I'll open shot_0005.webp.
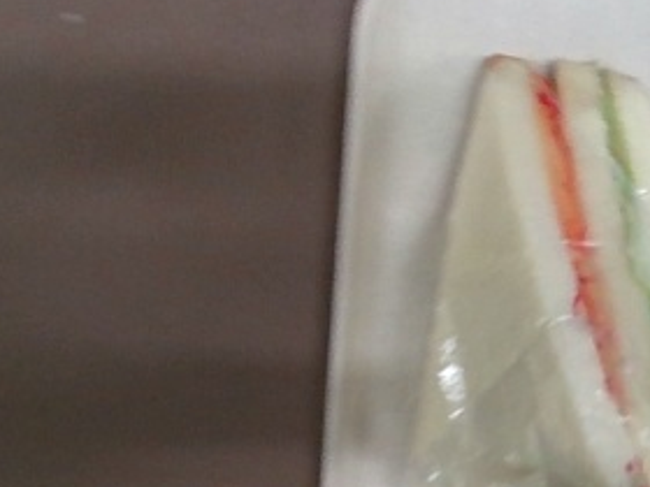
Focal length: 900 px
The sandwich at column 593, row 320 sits 27.6 cm from the camera.
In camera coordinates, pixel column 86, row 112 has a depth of 28.9 cm.
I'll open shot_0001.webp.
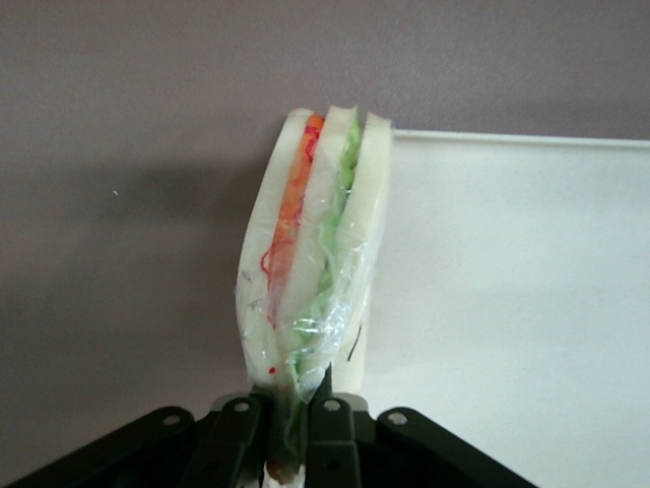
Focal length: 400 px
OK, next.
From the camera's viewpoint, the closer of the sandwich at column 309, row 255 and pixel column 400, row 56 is the sandwich at column 309, row 255.
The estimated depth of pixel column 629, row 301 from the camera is 24.2 cm.
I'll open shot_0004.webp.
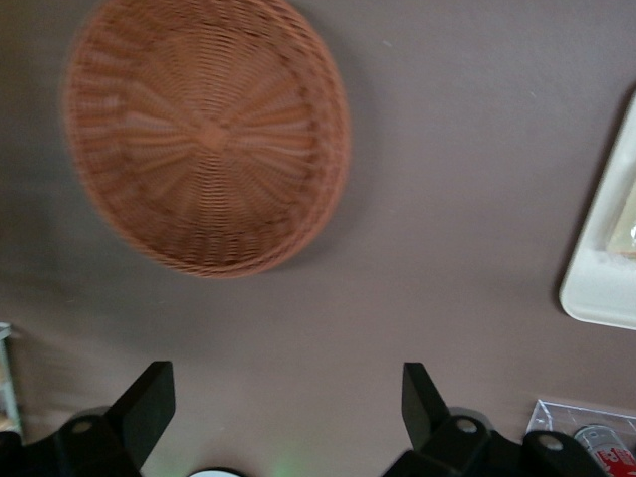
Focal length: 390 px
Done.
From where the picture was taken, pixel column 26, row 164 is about 47.7 cm away.
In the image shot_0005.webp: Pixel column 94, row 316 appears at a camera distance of 30.6 cm.
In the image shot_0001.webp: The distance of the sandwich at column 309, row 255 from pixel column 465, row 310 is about 14.3 cm.
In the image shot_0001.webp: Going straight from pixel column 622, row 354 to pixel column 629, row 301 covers 3.7 cm.
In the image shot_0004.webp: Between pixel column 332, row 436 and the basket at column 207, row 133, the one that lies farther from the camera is pixel column 332, row 436.
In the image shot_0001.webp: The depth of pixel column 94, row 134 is 20.5 cm.
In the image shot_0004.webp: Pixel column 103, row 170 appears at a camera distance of 42.5 cm.
